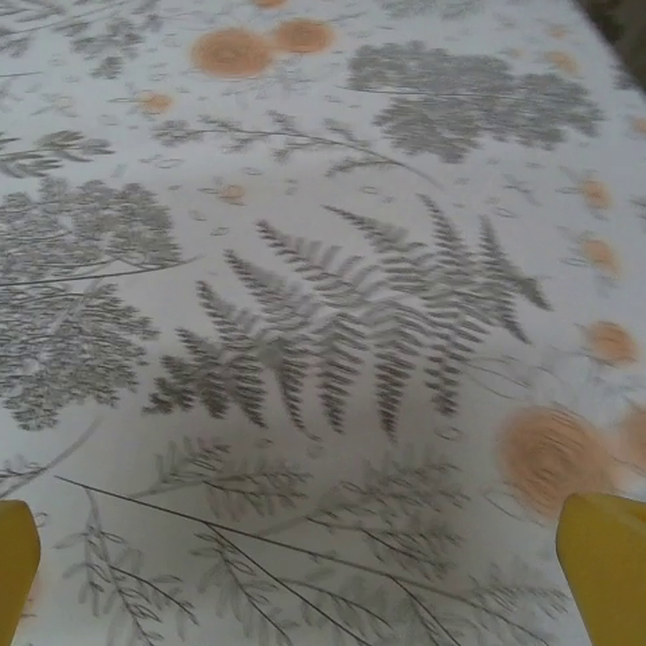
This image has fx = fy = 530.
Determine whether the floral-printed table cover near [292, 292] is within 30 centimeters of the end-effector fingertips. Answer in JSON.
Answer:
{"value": true}
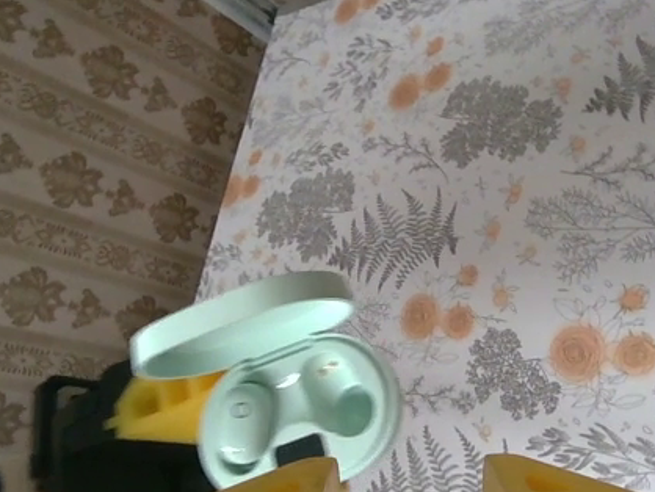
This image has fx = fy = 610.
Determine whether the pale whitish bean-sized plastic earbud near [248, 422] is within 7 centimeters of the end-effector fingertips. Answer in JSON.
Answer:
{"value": false}
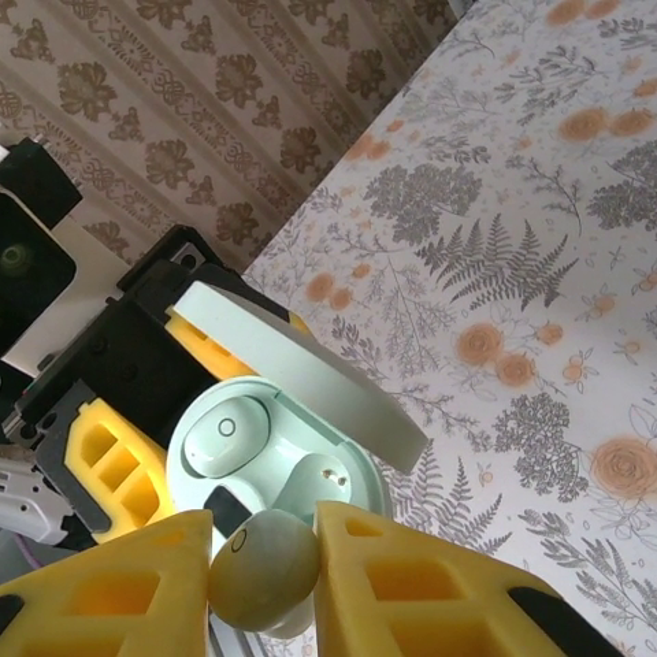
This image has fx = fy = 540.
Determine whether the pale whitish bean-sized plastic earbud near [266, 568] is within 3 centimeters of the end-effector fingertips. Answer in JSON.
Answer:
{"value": true}
